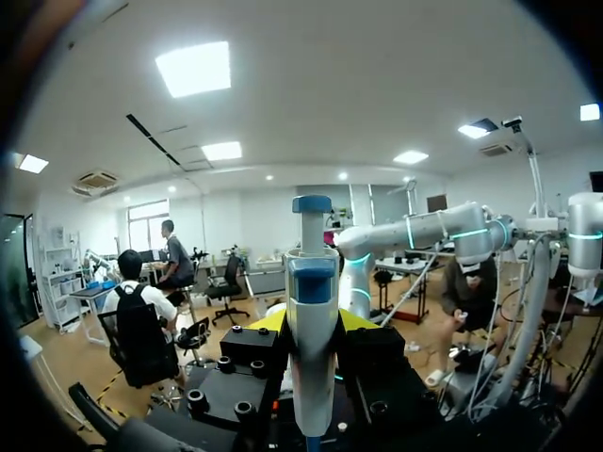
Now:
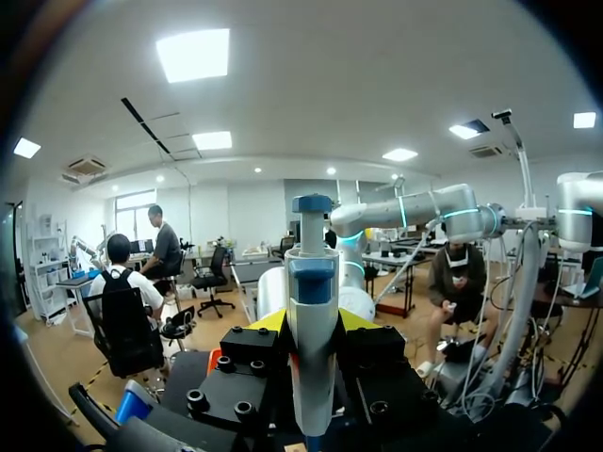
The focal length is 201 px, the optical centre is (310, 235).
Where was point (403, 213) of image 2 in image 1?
[410, 236]
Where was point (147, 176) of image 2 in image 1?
[159, 187]
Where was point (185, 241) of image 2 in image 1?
[199, 250]
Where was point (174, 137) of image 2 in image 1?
[183, 150]
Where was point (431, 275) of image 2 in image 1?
[444, 282]
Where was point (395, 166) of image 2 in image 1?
[406, 168]
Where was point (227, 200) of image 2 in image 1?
[240, 208]
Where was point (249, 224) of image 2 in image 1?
[262, 232]
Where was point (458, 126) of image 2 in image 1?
[467, 126]
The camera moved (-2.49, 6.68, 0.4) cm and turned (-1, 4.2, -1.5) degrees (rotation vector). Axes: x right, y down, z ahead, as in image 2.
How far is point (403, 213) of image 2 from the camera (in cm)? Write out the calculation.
Match in image 1: (410, 236)
Lens distortion: too large to triangulate
Estimated depth ≈ 56.8 cm
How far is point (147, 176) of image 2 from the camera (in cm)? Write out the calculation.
Match in image 1: (159, 187)
Lens distortion: too large to triangulate
Estimated depth ≈ 303.4 cm
